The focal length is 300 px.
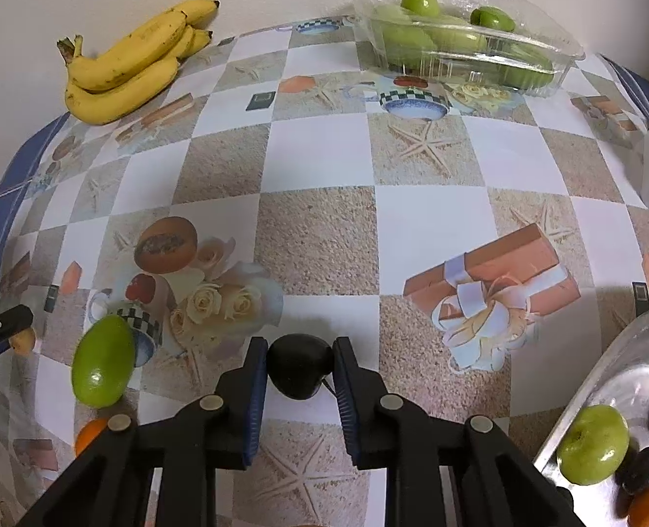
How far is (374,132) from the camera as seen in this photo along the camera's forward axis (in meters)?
0.181

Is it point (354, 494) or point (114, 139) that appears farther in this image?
point (114, 139)

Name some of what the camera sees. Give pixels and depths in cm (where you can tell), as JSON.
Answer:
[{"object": "thin stem", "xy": [328, 386]}, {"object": "silver metal tray", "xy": [643, 373]}, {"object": "oval green fruit", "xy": [103, 368], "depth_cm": 12.2}]

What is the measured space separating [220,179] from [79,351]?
0.463 feet

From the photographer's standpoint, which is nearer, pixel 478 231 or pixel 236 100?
pixel 478 231

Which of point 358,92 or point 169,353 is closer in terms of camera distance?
point 169,353

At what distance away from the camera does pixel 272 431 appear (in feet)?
0.418

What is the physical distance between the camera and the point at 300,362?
0.359 feet

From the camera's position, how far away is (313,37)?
9.78 inches

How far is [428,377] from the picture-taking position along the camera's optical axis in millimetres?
127

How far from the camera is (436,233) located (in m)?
0.151

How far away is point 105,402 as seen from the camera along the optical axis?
0.123 meters

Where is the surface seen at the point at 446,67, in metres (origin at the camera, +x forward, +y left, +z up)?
(0.188, -0.100, 0.154)

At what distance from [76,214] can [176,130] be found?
0.126 meters

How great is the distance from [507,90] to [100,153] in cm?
39.0

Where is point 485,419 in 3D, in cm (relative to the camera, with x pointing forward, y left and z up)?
(6.6, -4.5, -4.1)

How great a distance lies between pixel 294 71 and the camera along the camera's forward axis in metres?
0.225

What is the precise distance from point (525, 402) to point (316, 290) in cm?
12.3
